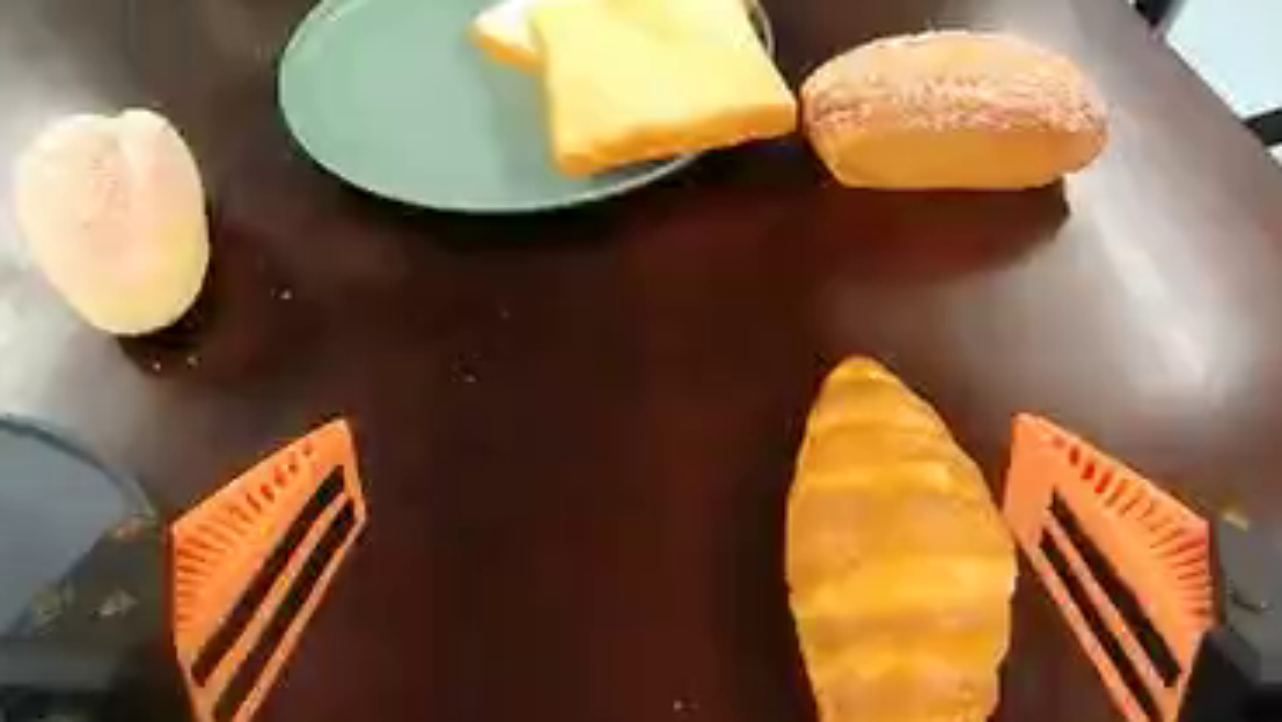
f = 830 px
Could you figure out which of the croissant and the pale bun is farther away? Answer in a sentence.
It would be the pale bun.

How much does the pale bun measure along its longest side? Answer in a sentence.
It comes to about 0.092 m.

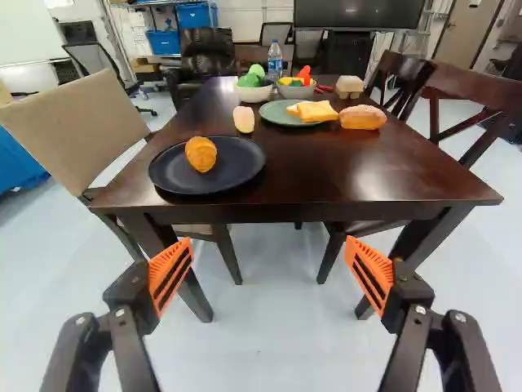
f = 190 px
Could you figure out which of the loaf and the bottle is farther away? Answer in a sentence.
It would be the bottle.

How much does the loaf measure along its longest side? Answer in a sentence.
It comes to about 0.131 m.

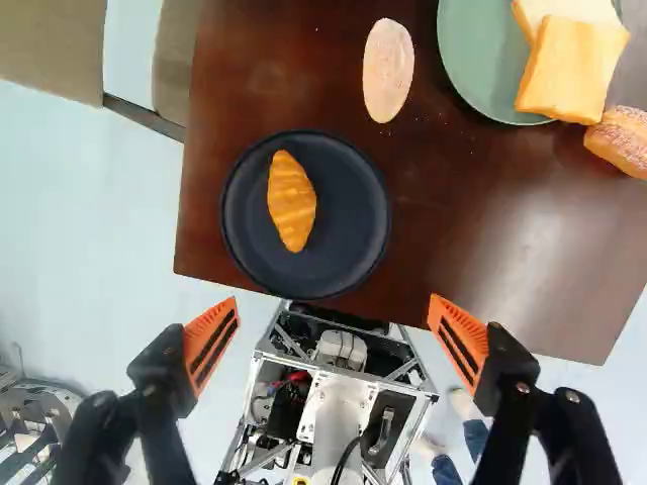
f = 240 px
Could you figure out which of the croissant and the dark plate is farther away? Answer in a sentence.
It would be the dark plate.

